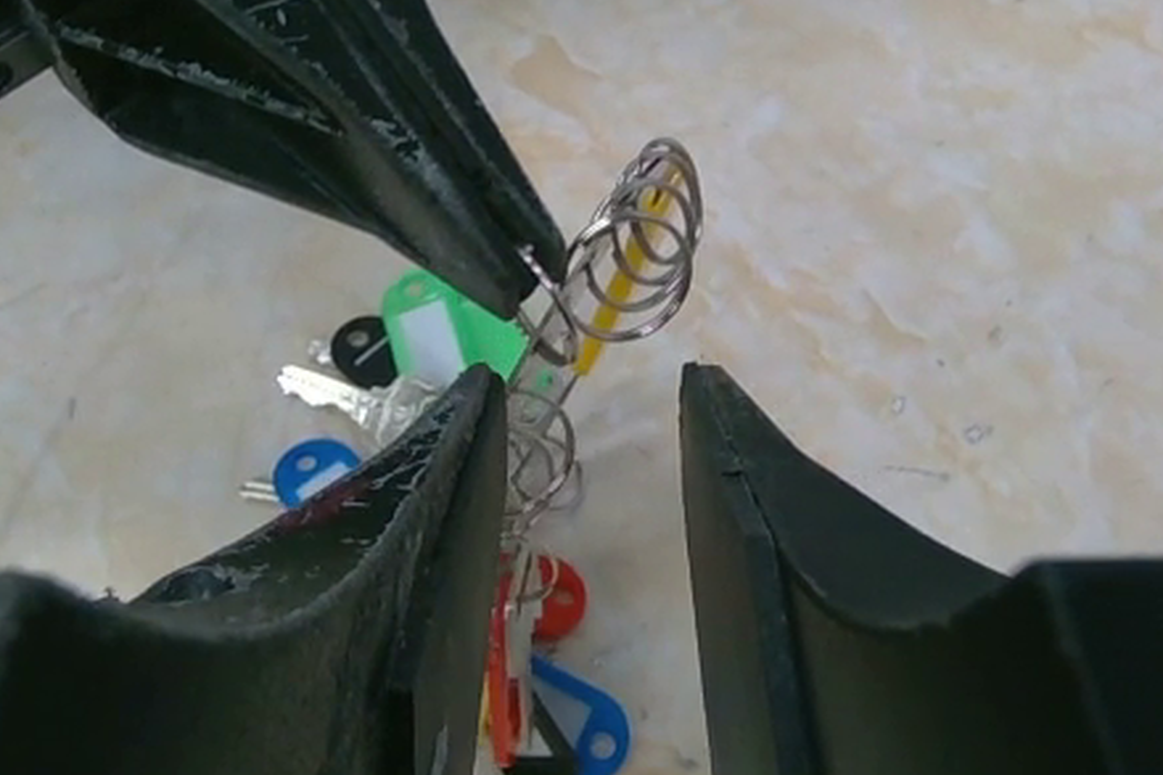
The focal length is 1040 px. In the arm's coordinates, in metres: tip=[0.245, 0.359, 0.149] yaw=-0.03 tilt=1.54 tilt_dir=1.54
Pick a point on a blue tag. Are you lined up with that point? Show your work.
Blue tag: pixel (588, 715)
Where the gripper would land if lowered vertically: (520, 667)
Offset right in the picture ≈ 0.016 m
Offset up in the picture ≈ -0.011 m
Picture right, in the arm's axes = (cos(yaw), sin(yaw)) = (cos(-0.03), sin(-0.03)) = (1.000, -0.030)
Picture up, in the arm's axes = (-sin(yaw), cos(yaw)) = (0.030, 1.000)
Move = offset right · picture right + offset up · picture up = 0.016 · (1.000, -0.030) + (-0.011) · (0.030, 1.000) = (0.016, -0.011) m
Target = tip + move = (0.245, 0.359) + (0.016, -0.011) = (0.261, 0.348) m
Length of the move = √(0.016² + (-0.011)²) = 0.019 m
Lined up (within 0.02 m)? 0.019 < 0.02, so yes
